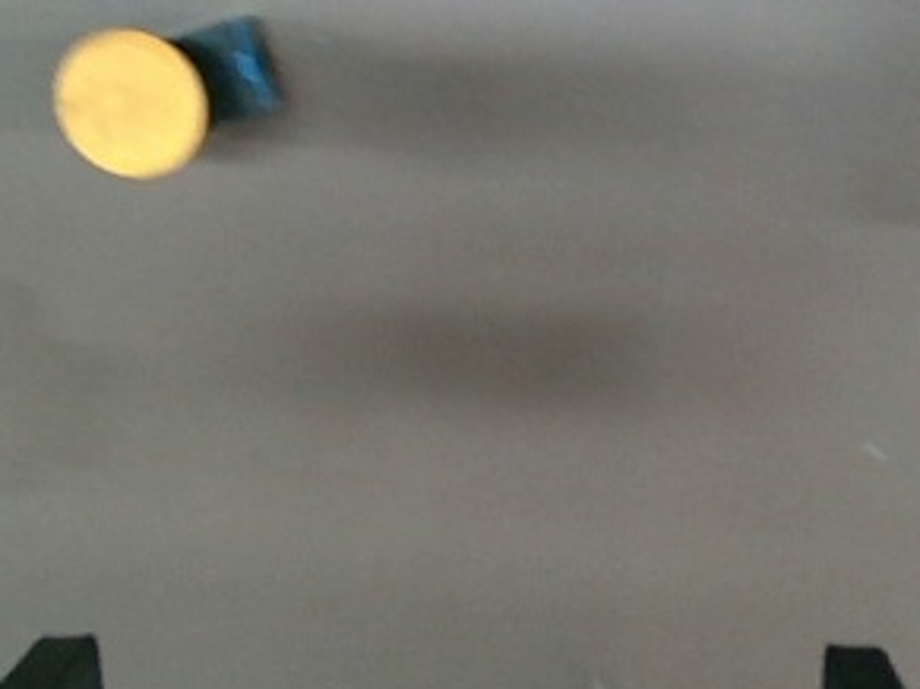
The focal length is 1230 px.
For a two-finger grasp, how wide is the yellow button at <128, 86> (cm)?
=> Maybe 4.0 centimeters.
